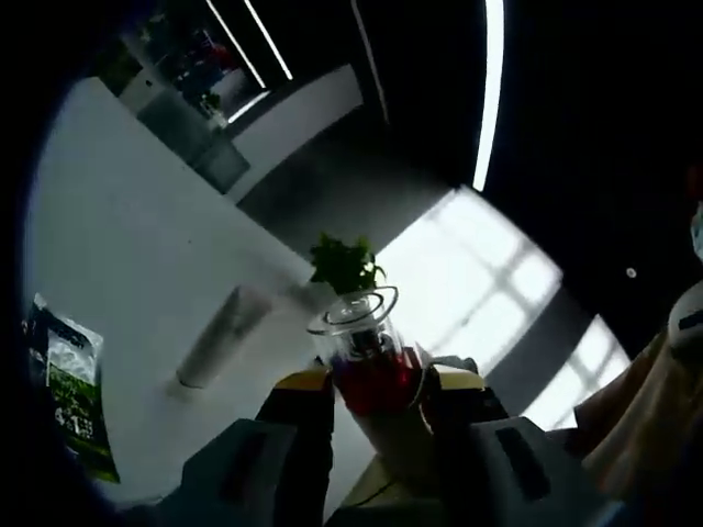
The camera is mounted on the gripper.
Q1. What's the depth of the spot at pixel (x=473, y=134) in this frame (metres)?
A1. About 2.16 m.

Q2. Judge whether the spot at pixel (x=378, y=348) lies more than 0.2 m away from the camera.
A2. No.

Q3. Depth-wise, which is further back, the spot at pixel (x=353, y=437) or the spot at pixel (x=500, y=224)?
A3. The spot at pixel (x=500, y=224).

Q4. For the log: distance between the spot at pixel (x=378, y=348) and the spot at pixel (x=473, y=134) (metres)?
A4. About 2.83 m.

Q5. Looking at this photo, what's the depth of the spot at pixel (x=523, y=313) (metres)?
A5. About 2.00 m.

